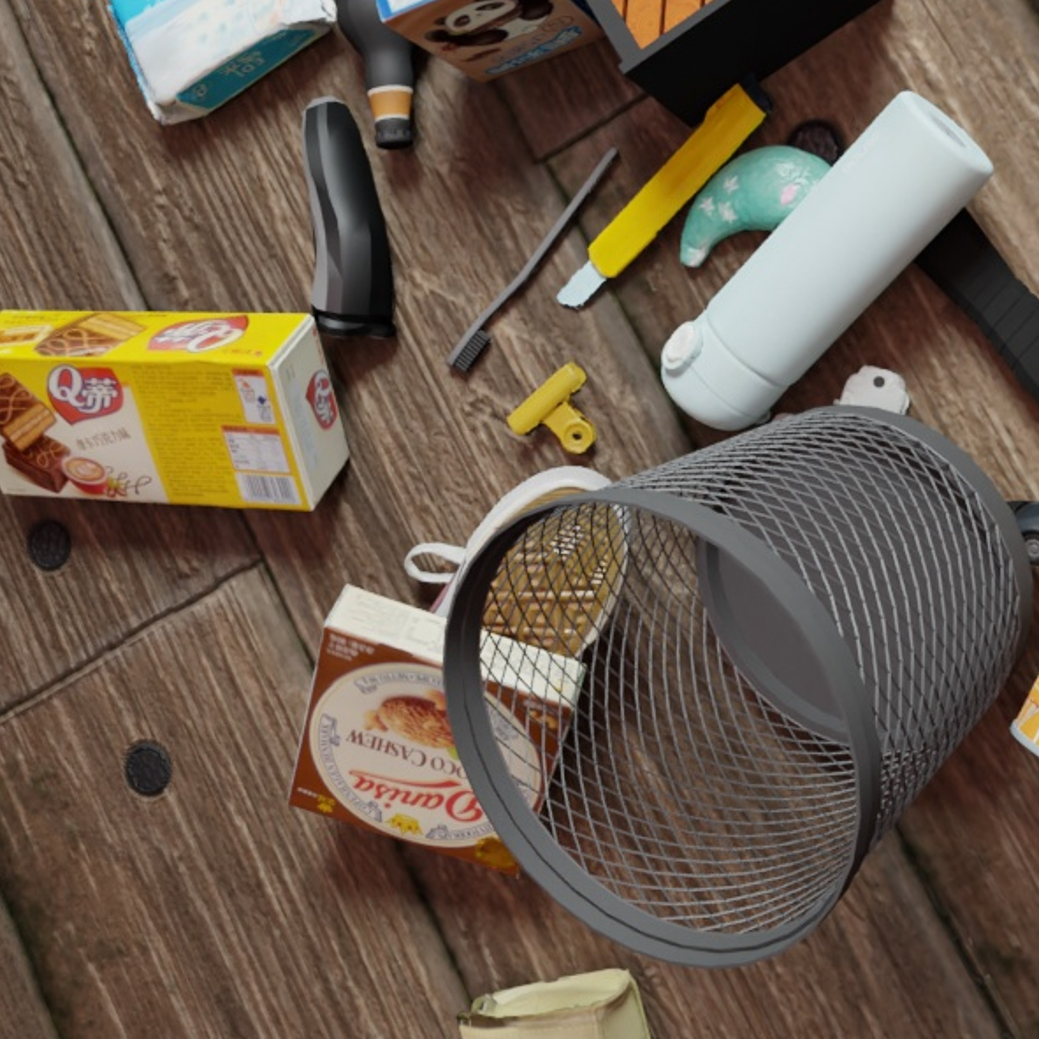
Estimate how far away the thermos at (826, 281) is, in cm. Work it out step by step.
Opposite edges: (955, 122), (686, 413)
Real size parallel to the image plane ≈ 21.5 cm
Size in the image = √((955 − 686)² + (413 − 122)²) = 396 px
Focal length ≈ 1610 px
Distance from the camera = focal length × real size / size in the image = 1610 × 21.5 / 396 = 87.4 cm
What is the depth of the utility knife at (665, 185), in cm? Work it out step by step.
Opposite edges: (759, 88), (564, 306)
Real size parallel to the image plane ≈ 17.2 cm
Size in the image = √((759 − 564)² + (306 − 88)²) = 292 px
Distance from the camera = focal length × real size / size in the image = 1610 × 17.2 / 292 = 94.8 cm
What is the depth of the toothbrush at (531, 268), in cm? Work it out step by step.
Opposite edges: (618, 151), (453, 372)
Real size parallel to the image plane ≈ 16.8 cm
Size in the image = √((618 − 453)² + (372 − 151)²) = 276 px
Distance from the camera = focal length × real size / size in the image = 1610 × 16.8 / 276 = 98.0 cm
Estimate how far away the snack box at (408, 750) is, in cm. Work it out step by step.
Opposite edges: (310, 692), (549, 767)
Real size parallel to the image plane ≈ 14.2 cm
Size in the image = √((549 − 310)² + (767 − 692)²) = 250 px
Distance from the camera = focal length × real size / size in the image = 1610 × 14.2 / 250 = 91.4 cm
